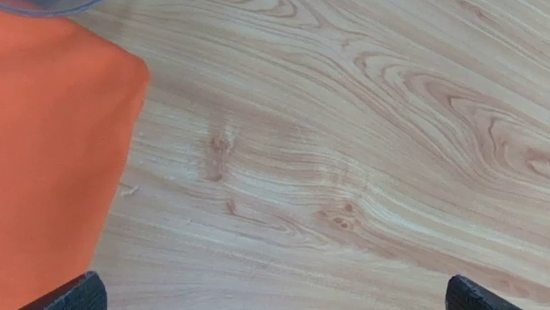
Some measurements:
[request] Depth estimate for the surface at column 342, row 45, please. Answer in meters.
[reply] 0.381 meters
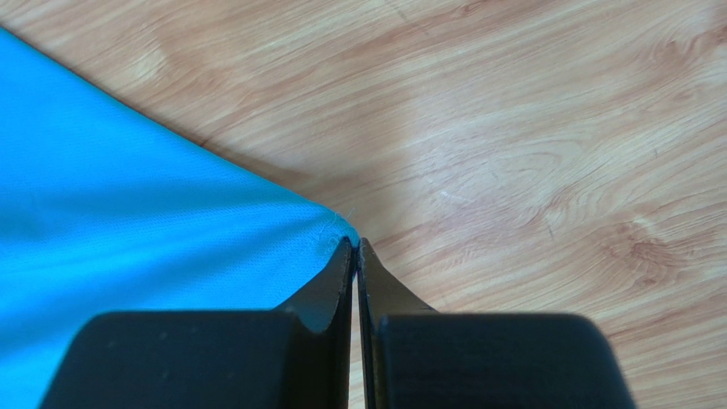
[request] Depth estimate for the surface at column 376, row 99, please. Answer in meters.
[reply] 0.176 meters
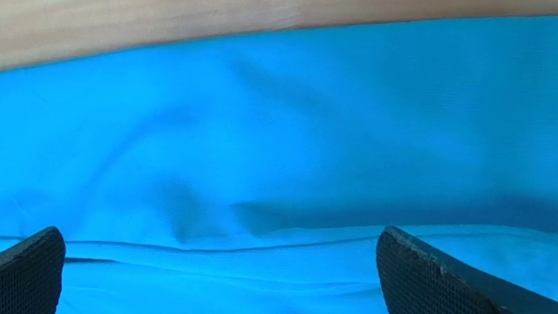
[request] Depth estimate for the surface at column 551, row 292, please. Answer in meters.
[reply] 0.216 meters
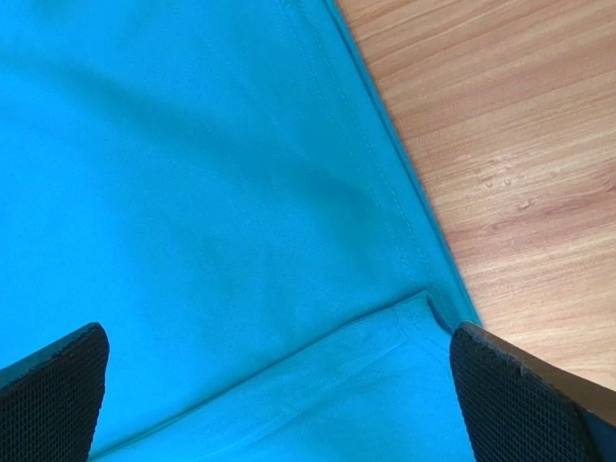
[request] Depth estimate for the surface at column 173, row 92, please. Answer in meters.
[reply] 0.256 meters
